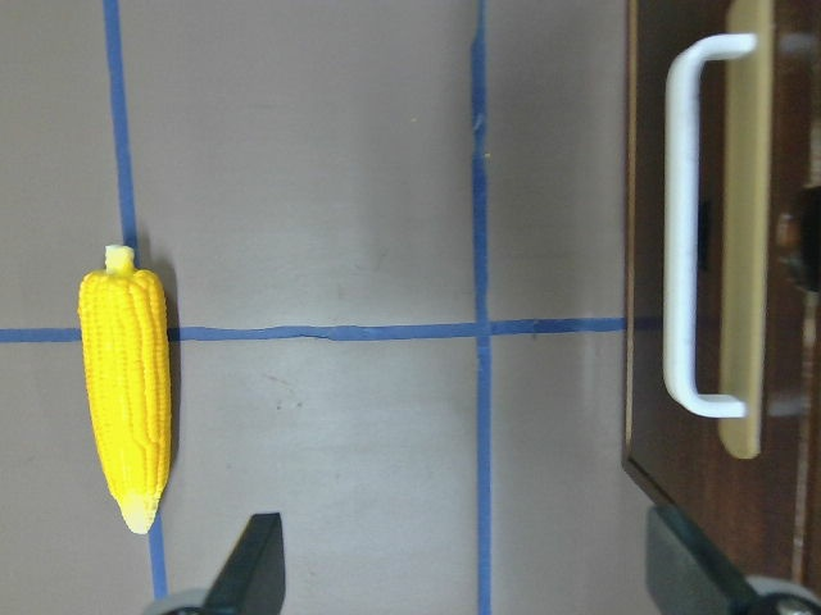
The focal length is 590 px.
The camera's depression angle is 82°.
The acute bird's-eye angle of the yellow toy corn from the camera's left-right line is 90°.
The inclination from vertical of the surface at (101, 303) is 74°.
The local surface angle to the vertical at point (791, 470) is 3°.
